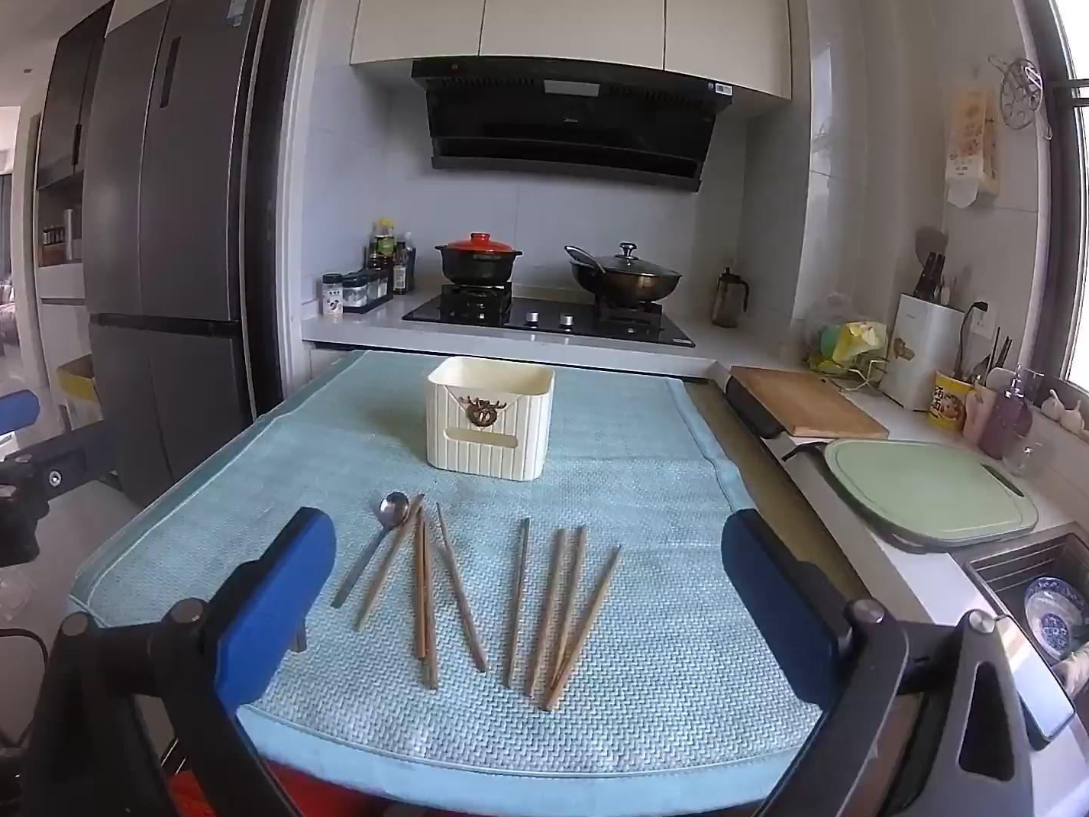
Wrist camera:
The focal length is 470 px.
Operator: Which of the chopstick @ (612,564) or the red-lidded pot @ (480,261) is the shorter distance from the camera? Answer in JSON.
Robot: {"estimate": "chopstick"}
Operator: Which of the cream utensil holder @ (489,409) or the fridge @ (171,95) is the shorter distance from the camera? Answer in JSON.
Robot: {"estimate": "cream utensil holder"}
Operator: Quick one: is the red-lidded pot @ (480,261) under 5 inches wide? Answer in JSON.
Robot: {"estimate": false}
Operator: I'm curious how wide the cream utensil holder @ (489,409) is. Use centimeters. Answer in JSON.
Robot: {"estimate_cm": 16.0}
